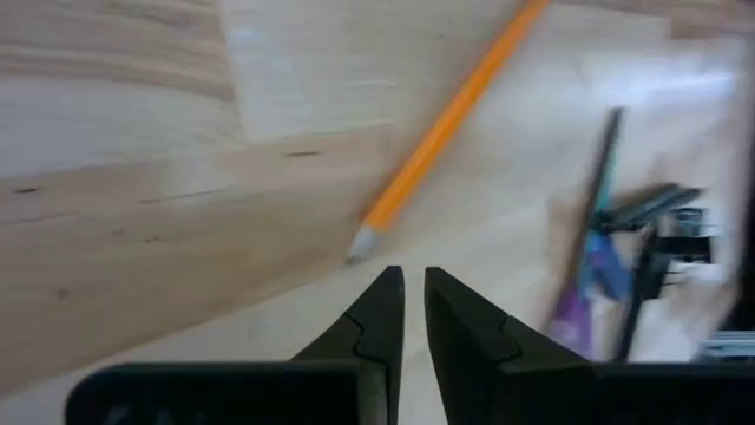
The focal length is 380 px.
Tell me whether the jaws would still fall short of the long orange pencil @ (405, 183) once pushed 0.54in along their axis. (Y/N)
Y
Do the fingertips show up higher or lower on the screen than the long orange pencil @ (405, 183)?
lower
